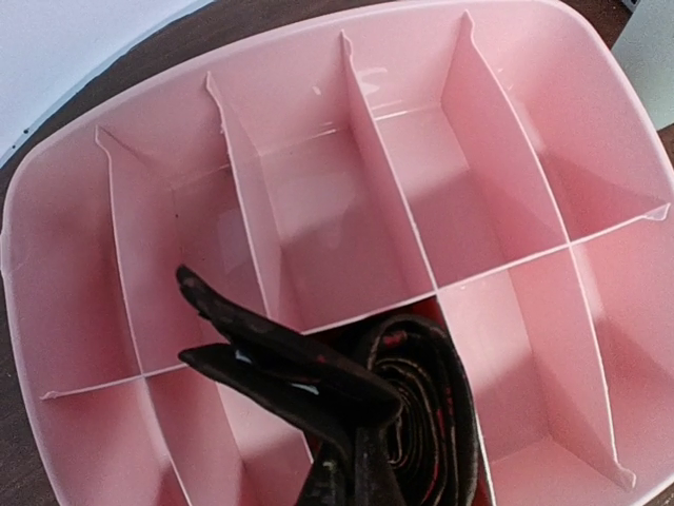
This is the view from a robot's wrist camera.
Which is the far one, pixel (558, 172) or pixel (146, 152)?
It's pixel (558, 172).
how far past pixel (343, 62) is pixel (194, 203), depth-wise
by 5.3 cm
How far back from the lens is pixel (422, 221)?
Around 19.1 cm.
How far apart are pixel (422, 221) and pixel (343, 62) in real space, point to point?
Approximately 9.3 cm.
Depth to pixel (269, 487), please.
That's 17.5 cm.
Find the depth of pixel (417, 253).
I'd say 12.9 cm.
